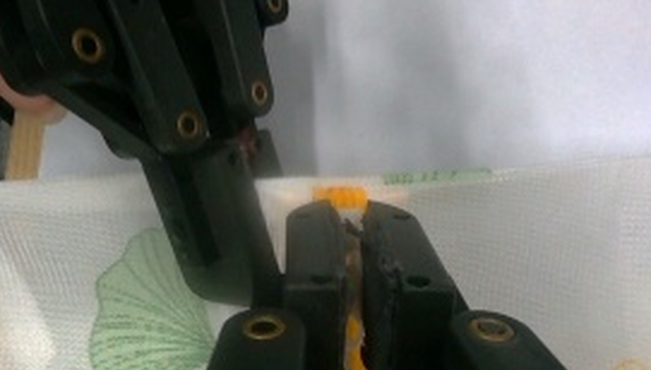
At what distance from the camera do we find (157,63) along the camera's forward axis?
93 mm

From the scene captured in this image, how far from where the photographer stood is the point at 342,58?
171 millimetres

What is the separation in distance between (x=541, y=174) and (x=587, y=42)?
0.054 m

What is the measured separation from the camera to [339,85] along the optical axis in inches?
6.57

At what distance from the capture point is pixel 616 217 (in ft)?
0.502

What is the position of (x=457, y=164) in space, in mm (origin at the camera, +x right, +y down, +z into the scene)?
(39, -6, 158)

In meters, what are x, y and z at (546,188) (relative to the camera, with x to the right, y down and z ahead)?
(0.063, 0.001, 0.154)

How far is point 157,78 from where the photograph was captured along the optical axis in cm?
9.2

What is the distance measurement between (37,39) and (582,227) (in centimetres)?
14.1

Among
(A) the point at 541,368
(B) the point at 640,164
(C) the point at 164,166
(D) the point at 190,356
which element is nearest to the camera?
(A) the point at 541,368

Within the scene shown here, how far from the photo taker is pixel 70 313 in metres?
0.132

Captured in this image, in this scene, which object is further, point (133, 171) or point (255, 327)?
point (133, 171)

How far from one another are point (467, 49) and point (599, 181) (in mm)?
58

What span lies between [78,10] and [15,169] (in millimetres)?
89

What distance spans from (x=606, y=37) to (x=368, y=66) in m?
0.080

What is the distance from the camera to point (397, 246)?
8.4 cm

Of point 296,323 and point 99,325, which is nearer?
point 296,323

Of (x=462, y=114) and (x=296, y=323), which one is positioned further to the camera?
(x=462, y=114)

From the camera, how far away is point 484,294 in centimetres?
13.9

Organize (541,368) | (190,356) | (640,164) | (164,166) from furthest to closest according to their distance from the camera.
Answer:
1. (640,164)
2. (190,356)
3. (164,166)
4. (541,368)

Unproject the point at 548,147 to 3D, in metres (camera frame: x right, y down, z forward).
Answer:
(0.067, -0.011, 0.162)

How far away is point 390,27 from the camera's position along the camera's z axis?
177 mm

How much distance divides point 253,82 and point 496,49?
0.097 metres
